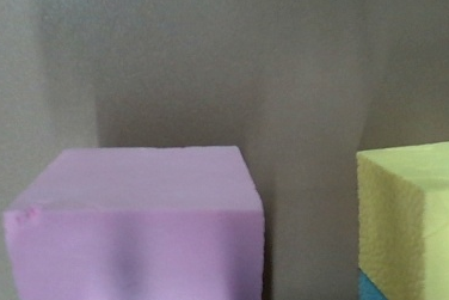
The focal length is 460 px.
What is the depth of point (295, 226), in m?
0.218
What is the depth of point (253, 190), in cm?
12.0
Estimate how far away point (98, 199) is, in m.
0.114
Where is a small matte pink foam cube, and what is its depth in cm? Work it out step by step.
Pixel: (135, 244)
Opposite edges: (14, 280), (260, 280)
Size in pixels = 260 - 14 = 246 px
Physical size ≈ 6.1 cm
Depth = focal length * physical size / size in pixels = 460 * 6.1 / 246 = 11.4 cm
